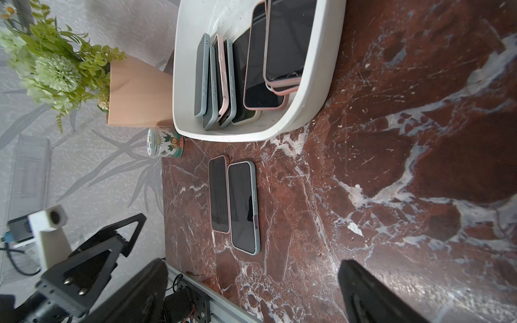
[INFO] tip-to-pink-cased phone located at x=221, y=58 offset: Left by 6 centimetres, then up by 10 centimetres, then forward by 32 centimetres
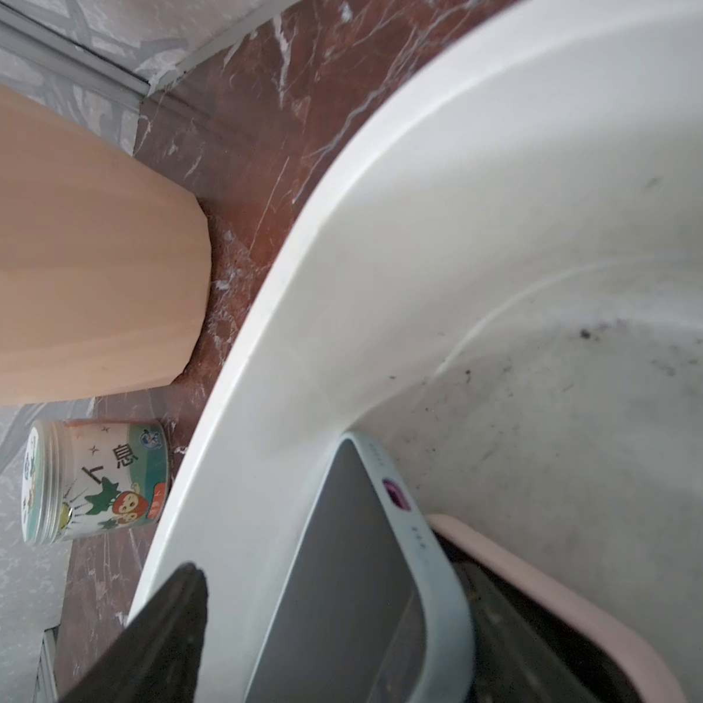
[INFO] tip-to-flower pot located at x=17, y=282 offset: Left by 15 centimetres, then up by 3 centimetres, then forward by 13 centimetres
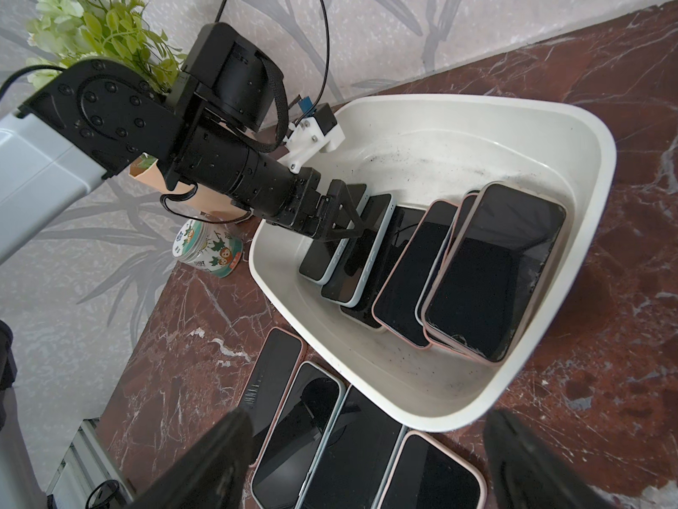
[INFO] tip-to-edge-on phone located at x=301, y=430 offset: Left by 8 centimetres, then down by 22 centimetres, then forward by 15 centimetres
